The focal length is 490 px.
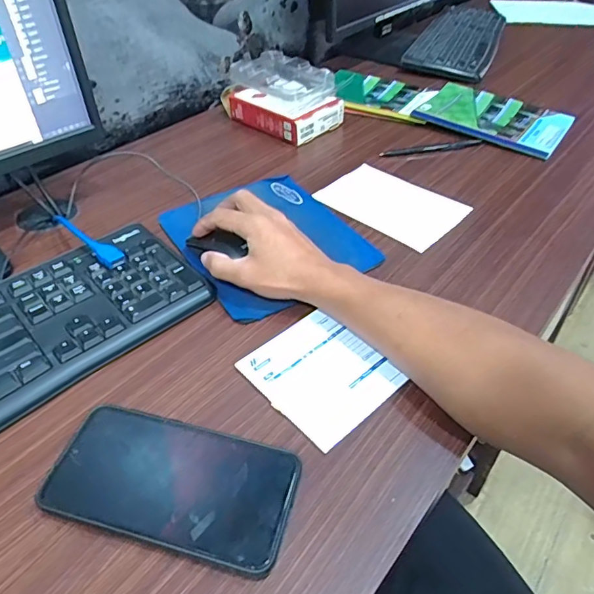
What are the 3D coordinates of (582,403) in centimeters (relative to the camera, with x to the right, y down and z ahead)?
(17.7, 6.6, 30.6)

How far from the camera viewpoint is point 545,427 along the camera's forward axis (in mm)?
319

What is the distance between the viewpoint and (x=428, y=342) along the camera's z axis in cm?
36.7

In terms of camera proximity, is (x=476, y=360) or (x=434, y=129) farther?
(x=434, y=129)

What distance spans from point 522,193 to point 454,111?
228mm

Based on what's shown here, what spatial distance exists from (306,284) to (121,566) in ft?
0.798

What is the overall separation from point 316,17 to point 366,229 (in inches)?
23.44

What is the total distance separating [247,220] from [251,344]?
11.2cm

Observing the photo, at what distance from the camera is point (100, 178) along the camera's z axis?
632 mm

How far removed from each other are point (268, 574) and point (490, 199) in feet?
1.565

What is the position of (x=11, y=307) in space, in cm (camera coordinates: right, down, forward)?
(-25.3, 0.9, 44.2)

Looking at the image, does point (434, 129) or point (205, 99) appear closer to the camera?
point (434, 129)

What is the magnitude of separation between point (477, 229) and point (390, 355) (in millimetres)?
232

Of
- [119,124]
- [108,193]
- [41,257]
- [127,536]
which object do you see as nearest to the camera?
[127,536]

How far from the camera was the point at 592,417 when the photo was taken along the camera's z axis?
0.302 m

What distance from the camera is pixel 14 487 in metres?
0.343

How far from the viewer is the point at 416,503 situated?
332 millimetres

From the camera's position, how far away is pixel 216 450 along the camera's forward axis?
350mm

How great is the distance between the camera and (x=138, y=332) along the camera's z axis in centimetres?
43.0

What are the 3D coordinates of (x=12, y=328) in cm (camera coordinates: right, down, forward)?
(-24.2, 2.6, 42.5)

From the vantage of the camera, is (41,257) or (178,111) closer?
(41,257)

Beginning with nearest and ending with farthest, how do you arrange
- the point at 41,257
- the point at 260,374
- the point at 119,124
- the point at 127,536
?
the point at 127,536 → the point at 260,374 → the point at 41,257 → the point at 119,124

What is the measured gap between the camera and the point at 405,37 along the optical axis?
102.9 cm
